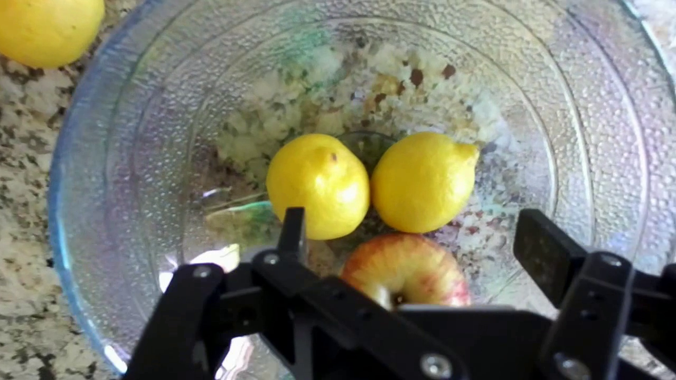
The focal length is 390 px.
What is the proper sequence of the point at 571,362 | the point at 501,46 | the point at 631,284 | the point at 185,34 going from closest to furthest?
1. the point at 571,362
2. the point at 631,284
3. the point at 185,34
4. the point at 501,46

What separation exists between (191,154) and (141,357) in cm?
20.4

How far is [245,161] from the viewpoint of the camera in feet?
0.87

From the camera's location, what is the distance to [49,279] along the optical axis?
0.30 metres

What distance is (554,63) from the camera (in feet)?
0.65

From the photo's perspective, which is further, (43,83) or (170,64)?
(43,83)

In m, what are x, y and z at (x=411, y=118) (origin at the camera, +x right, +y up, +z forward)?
(0.048, 0.049, 0.260)

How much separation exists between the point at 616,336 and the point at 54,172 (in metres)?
0.20

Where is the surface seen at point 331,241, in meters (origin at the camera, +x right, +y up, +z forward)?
(-0.007, -0.038, 0.293)

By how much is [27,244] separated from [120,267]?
0.462 ft

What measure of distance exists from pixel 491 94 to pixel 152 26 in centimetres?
20.2

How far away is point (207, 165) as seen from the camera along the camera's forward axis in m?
0.27

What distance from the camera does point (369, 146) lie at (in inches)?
10.50

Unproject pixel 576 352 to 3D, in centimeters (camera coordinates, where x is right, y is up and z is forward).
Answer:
(4.4, -3.0, 7.2)

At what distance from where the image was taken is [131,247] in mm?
209

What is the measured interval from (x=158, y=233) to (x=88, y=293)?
0.05 m

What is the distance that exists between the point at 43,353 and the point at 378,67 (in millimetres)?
352

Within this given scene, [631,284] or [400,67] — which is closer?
[631,284]

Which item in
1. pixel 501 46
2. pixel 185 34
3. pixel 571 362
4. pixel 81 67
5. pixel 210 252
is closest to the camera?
pixel 571 362

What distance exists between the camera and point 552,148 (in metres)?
0.27

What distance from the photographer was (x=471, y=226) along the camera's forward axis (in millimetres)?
293

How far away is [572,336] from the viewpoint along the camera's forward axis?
7.6 centimetres

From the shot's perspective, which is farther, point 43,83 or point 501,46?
point 43,83
